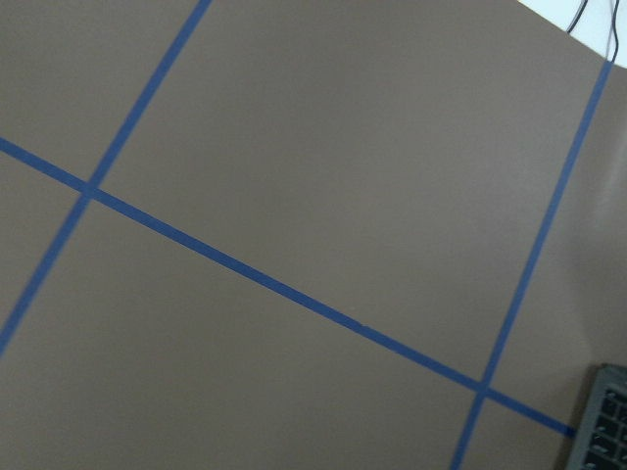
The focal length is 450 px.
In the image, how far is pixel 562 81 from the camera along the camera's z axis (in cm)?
45.9

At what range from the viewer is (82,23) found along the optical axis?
1.295ft

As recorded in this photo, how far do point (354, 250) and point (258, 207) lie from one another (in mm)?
95

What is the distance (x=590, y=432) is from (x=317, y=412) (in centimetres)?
26.3

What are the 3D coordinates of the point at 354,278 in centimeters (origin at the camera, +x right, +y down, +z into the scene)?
(3.7, 3.8, 41.1)

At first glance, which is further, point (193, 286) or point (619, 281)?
point (619, 281)

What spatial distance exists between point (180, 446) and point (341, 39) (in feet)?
1.277

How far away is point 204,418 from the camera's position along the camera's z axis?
1.257 ft

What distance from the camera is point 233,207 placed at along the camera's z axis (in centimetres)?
40.1

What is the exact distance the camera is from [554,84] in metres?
0.458

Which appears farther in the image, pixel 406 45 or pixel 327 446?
pixel 406 45

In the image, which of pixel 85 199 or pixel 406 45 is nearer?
pixel 85 199

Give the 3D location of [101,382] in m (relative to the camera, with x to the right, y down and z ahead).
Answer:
(-0.175, 0.120, 0.374)

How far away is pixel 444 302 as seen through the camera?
0.421 m

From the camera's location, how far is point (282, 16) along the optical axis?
1.387 feet

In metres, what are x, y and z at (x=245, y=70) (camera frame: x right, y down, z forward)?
(-0.062, -0.151, 0.413)

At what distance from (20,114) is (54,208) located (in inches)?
3.35

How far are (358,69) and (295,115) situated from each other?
7.6 centimetres

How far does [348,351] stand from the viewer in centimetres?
40.5

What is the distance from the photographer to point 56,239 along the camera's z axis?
378 millimetres

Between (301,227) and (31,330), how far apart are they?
0.780 ft
